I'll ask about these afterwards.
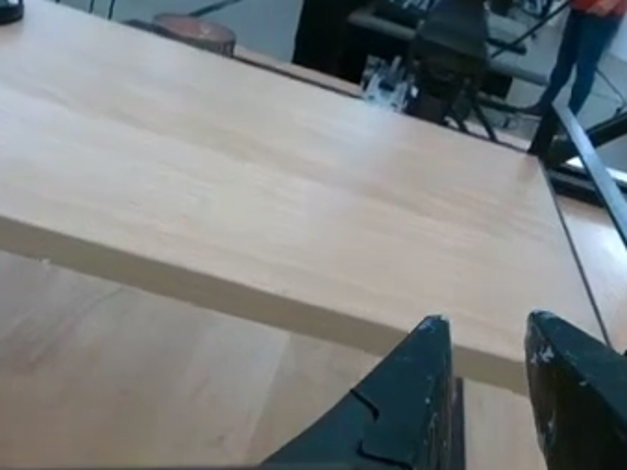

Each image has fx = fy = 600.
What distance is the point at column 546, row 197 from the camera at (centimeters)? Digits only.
29.0
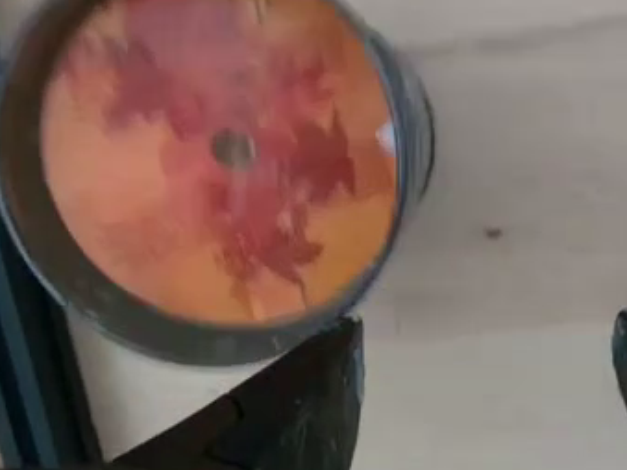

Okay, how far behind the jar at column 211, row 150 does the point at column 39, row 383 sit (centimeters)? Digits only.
10.8
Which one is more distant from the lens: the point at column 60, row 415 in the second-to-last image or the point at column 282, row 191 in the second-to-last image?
point at column 60, row 415 in the second-to-last image
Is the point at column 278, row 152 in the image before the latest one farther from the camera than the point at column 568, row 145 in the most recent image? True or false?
True
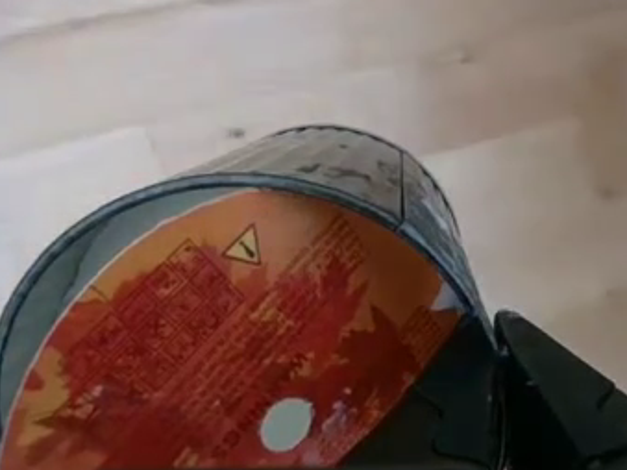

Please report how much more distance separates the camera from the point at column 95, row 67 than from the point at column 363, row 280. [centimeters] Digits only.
18.7
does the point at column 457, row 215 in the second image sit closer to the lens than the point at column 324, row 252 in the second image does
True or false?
False
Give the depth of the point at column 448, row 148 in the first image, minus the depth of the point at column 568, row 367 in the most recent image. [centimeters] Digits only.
23.6
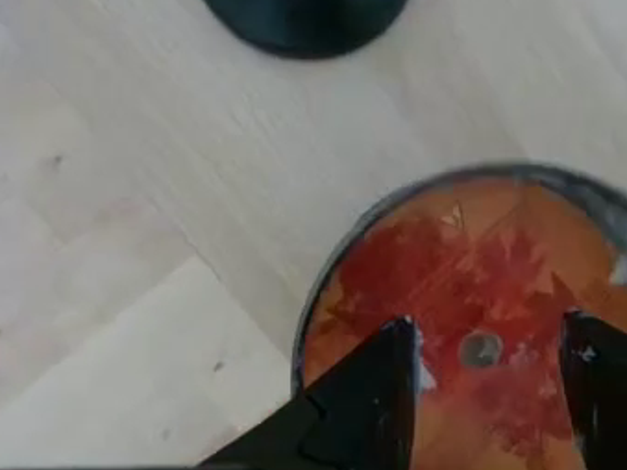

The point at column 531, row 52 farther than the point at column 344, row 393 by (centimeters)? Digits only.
10.8
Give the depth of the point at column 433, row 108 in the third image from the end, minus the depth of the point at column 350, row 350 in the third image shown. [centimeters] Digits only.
9.9
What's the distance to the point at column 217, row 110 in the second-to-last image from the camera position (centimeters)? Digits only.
28.0
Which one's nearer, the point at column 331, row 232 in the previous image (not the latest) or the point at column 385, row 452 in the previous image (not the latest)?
point at column 385, row 452 in the previous image (not the latest)
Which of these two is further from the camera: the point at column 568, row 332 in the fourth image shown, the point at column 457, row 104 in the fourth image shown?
point at column 457, row 104 in the fourth image shown
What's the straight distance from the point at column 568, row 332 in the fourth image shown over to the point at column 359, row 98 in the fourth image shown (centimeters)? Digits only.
11.4
